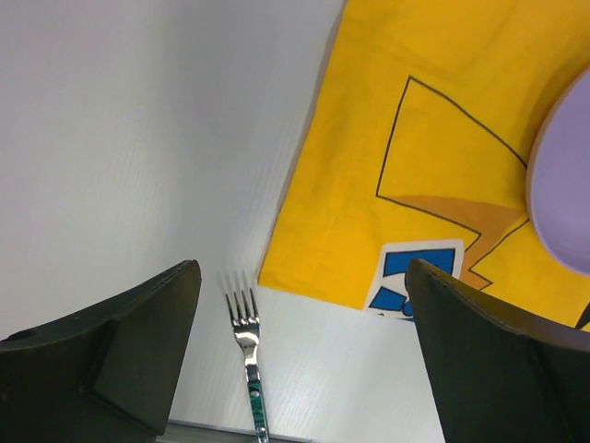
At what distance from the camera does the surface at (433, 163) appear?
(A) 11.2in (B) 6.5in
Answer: A
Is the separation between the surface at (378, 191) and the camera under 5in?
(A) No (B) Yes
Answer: A
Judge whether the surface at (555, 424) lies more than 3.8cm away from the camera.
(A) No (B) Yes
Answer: B
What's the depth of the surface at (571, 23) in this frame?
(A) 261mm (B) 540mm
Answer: A
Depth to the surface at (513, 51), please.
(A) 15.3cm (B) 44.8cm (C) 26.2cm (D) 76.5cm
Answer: C
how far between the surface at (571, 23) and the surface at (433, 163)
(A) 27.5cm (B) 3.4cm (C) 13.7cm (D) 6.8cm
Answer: C
